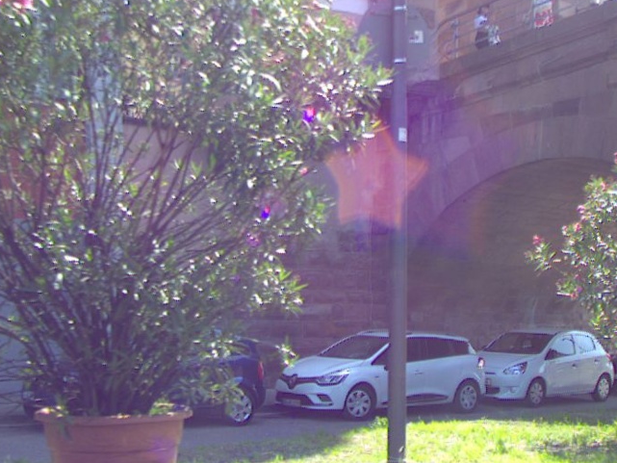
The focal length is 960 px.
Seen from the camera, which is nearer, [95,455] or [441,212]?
[95,455]

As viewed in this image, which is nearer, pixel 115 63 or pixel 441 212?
pixel 115 63

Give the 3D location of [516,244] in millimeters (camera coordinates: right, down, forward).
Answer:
(4749, 312, 22783)

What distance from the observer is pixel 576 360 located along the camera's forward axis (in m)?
19.7

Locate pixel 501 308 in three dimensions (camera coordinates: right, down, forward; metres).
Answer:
(4.66, 1.85, 23.81)

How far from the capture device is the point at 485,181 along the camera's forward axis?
19.6 m

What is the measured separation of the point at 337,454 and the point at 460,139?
12.8 meters

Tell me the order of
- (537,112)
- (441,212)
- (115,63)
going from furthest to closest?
1. (441,212)
2. (537,112)
3. (115,63)

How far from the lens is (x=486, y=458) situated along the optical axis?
7.60 metres

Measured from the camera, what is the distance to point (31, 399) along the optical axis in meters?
4.49

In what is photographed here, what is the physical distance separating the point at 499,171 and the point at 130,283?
1545 cm

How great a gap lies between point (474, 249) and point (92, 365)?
18.0 meters

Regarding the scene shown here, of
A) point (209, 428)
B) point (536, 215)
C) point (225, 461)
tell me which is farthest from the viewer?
point (536, 215)

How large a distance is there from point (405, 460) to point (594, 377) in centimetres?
1406

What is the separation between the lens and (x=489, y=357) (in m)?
19.3

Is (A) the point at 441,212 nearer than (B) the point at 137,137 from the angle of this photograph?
No

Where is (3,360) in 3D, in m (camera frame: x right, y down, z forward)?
(-1.73, 0.70, 5.23)

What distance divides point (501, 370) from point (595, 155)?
13.8ft

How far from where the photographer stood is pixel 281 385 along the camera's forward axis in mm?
16228

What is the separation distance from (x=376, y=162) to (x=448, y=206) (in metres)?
1.87

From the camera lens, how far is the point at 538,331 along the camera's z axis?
20.0 m

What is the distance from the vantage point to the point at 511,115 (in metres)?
19.1

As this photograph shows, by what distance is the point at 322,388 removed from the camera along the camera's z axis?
15.6 m
